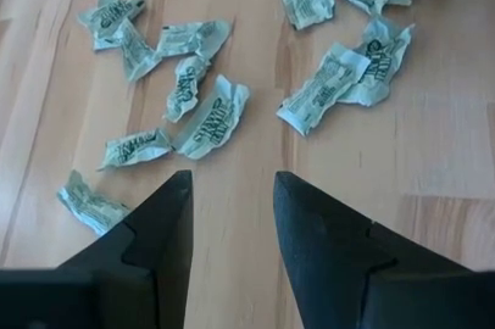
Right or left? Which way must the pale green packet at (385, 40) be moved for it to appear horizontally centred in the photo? left
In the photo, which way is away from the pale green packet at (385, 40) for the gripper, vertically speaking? down
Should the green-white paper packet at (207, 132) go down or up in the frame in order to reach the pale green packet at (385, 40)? up
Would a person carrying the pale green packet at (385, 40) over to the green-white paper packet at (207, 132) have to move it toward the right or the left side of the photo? left
